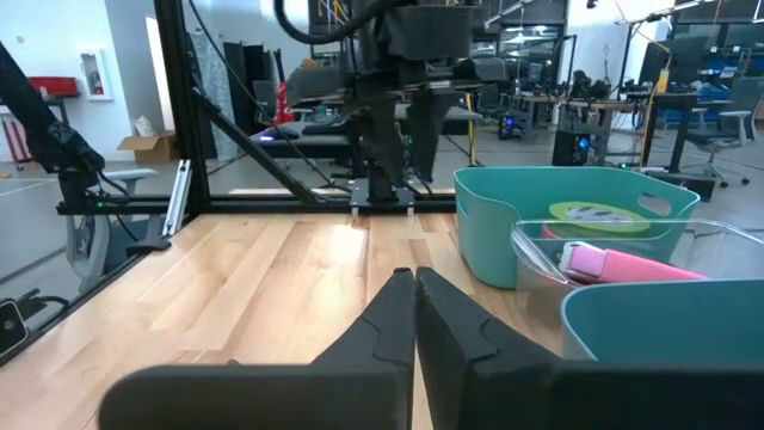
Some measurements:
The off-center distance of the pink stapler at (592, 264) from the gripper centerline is 20.6cm right.
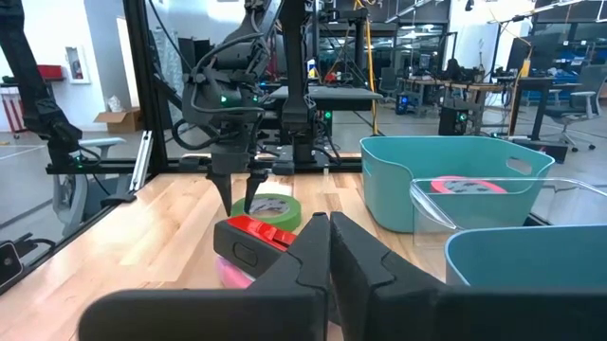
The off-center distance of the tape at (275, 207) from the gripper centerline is 5.5cm left.
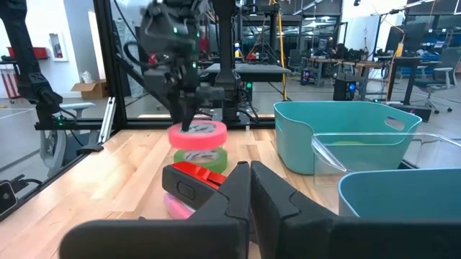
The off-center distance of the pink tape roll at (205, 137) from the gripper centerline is 5.5cm left.
